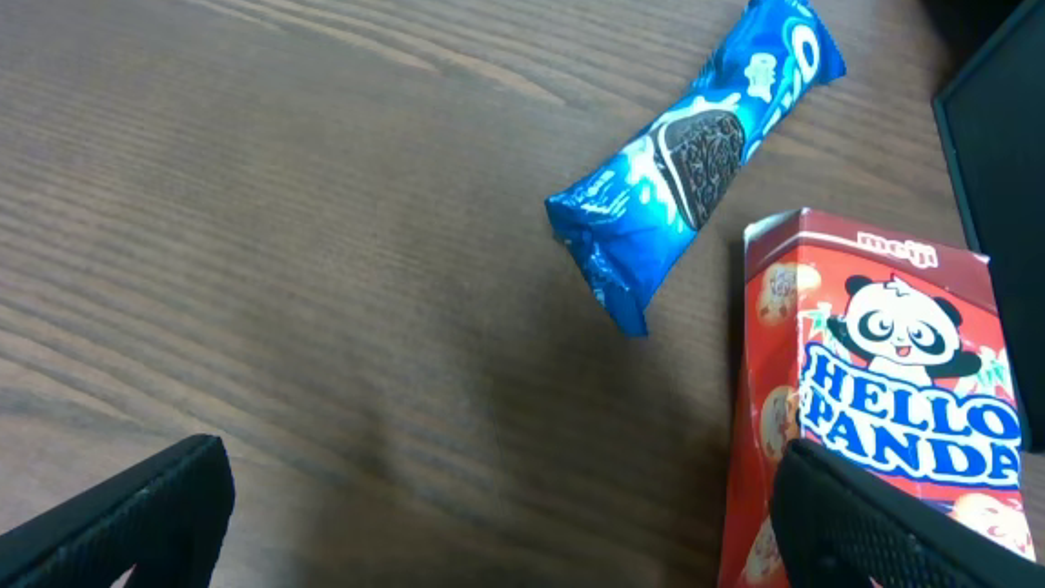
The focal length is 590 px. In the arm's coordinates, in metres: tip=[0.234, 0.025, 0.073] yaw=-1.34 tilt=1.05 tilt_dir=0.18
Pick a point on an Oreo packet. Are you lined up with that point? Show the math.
Oreo packet: pixel (629, 215)
Going straight down, the gripper lands at: (462, 548)
Gap right in the image ≈ 0.046 m
Gap up in the image ≈ 0.090 m
Image right, in the arm's axes = (cos(yaw), sin(yaw)) = (cos(-1.34), sin(-1.34)) = (0.229, -0.973)
Image up, in the arm's axes = (-sin(yaw), cos(yaw)) = (0.973, 0.229)
Move = gap right · image right + gap up · image up = 0.046 · (0.229, -0.973) + 0.090 · (0.973, 0.229) = (0.098, -0.024) m
Goal = tip + move = (0.234, 0.025) + (0.098, -0.024) = (0.332, 0.001) m
Distance to move = √(0.098² + (-0.024)²) = 0.101 m
Lined up (within 0.02 m)? 0.101 ≥ 0.02, so no
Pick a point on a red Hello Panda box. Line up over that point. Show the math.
Red Hello Panda box: pixel (876, 372)
Going straight down, the gripper lands at: (462, 548)
Gap right in the image ≈ 0.107 m
Gap up in the image ≈ 0.039 m
Image right, in the arm's axes = (cos(yaw), sin(yaw)) = (cos(-1.34), sin(-1.34)) = (0.229, -0.973)
Image up, in the arm's axes = (-sin(yaw), cos(yaw)) = (0.973, 0.229)
Move = gap right · image right + gap up · image up = 0.107 · (0.229, -0.973) + 0.039 · (0.973, 0.229) = (0.062, -0.095) m
Goal = tip + move = (0.234, 0.025) + (0.062, -0.095) = (0.296, -0.070) m
Distance to move = √(0.062² + (-0.095)²) = 0.113 m
Lined up before moving (within 0.02 m)? 0.113 ≥ 0.02, so no
